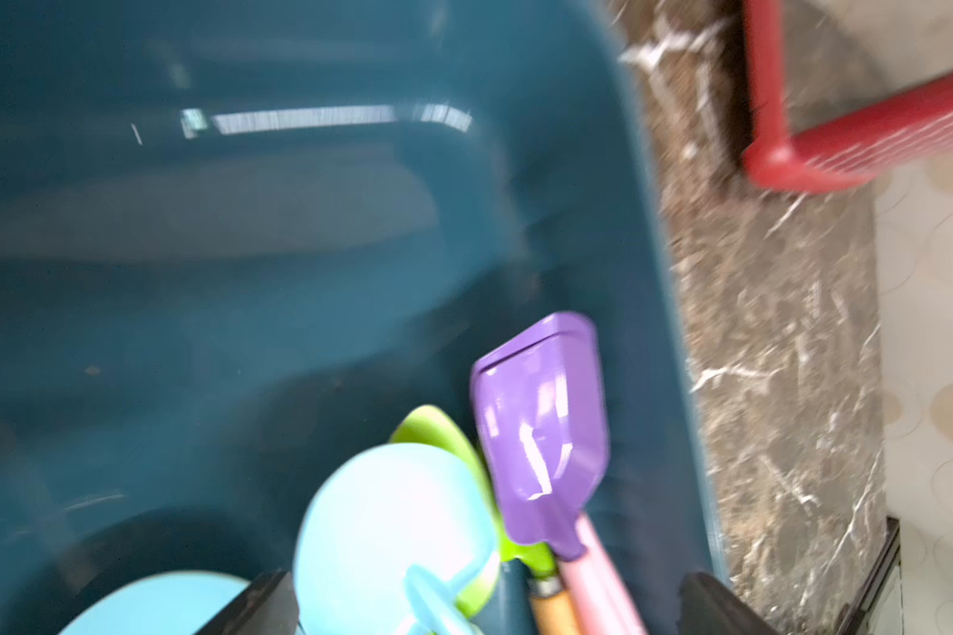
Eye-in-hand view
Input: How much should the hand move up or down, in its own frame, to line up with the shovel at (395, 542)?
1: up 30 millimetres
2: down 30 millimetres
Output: 2
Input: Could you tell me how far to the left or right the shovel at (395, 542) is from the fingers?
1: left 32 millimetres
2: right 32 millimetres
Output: 1
